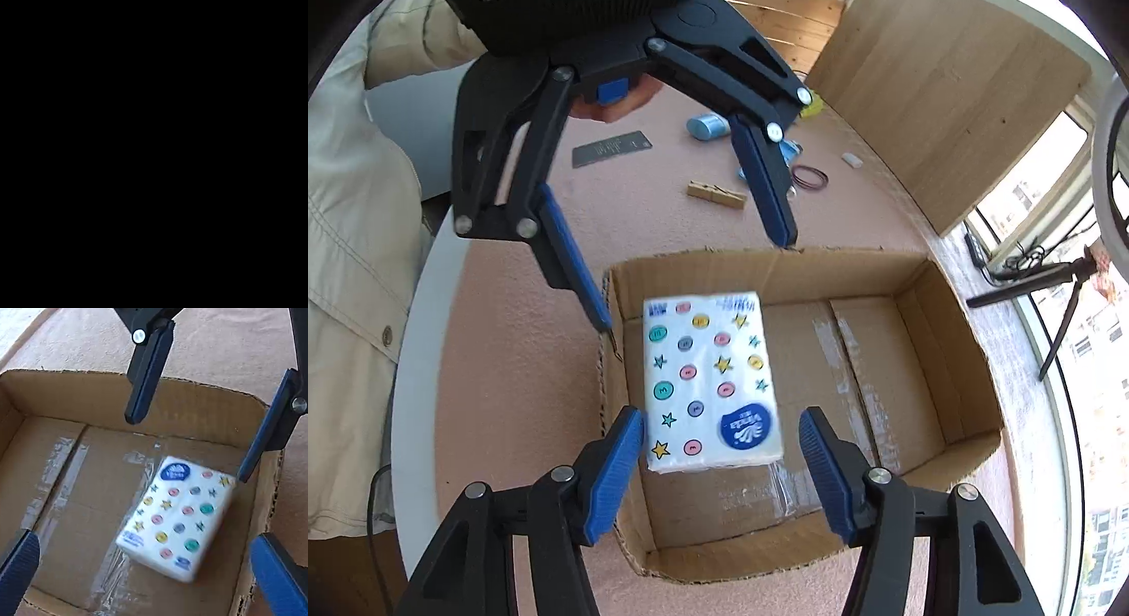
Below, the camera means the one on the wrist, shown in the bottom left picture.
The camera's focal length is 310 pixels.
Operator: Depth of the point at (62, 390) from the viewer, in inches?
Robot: 10.5 inches
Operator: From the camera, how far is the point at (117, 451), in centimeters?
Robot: 26.9 centimeters
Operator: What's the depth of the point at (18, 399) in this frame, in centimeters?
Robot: 29.1 centimeters
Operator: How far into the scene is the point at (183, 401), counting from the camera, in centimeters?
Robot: 22.9 centimeters
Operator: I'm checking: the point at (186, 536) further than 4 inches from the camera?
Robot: Yes
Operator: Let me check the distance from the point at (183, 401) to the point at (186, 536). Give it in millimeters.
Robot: 101 millimeters
